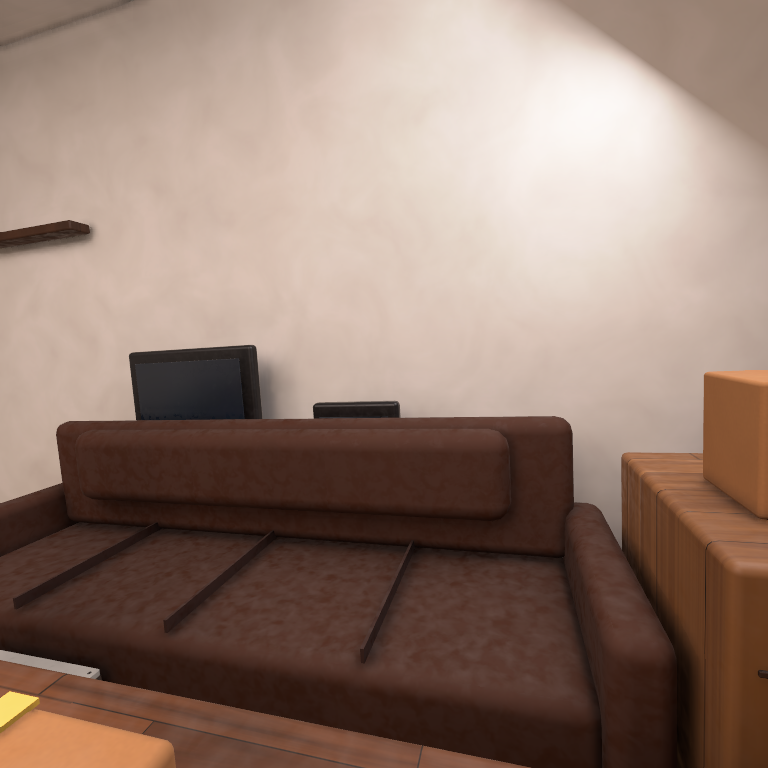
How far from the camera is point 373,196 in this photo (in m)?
1.97

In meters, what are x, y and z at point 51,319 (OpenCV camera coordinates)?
(-1.970, -0.382, 2.571)

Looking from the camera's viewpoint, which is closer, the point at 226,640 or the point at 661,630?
the point at 661,630

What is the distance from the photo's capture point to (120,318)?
243.2 centimetres

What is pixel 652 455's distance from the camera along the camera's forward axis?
136.0 centimetres

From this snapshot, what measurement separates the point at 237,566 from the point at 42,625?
2.018 feet

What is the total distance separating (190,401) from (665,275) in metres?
2.14

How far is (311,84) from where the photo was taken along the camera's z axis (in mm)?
1993

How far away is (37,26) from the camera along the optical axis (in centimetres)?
232.9

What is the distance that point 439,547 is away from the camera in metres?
1.70

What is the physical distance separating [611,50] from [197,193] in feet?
6.33

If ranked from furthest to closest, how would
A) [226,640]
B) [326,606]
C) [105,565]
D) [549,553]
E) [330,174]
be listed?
[330,174], [105,565], [549,553], [326,606], [226,640]

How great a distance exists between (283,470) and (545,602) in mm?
1037

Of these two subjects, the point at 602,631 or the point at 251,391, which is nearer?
the point at 602,631

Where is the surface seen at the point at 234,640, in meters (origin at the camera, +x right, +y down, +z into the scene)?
(-0.434, 0.744, 1.259)

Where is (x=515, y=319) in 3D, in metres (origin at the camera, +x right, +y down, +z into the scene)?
(0.564, -0.276, 1.860)

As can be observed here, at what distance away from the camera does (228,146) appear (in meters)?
2.14

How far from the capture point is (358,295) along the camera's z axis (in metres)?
2.04

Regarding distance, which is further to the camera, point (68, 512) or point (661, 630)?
point (68, 512)

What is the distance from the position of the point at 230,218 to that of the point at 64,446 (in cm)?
140.8

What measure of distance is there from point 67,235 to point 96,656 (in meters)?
2.16

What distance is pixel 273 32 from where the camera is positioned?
201.6 centimetres

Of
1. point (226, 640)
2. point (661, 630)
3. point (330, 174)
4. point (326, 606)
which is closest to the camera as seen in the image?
point (661, 630)
